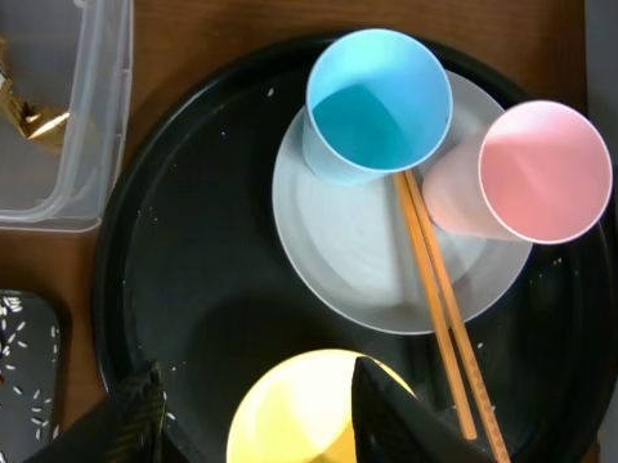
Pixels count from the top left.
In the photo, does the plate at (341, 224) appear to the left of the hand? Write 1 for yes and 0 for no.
0
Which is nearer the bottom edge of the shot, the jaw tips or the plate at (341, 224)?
the jaw tips
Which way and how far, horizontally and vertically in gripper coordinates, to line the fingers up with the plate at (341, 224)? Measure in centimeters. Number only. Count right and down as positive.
(5.8, 5.3)
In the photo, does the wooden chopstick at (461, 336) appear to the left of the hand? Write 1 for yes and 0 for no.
0
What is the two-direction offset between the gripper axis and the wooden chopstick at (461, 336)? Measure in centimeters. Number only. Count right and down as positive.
(13.0, 10.6)
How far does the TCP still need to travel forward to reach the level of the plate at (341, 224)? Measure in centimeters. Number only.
19.9
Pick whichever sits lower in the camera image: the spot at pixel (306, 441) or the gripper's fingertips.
the spot at pixel (306, 441)
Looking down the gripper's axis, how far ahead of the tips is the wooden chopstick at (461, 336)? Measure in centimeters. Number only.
14.1
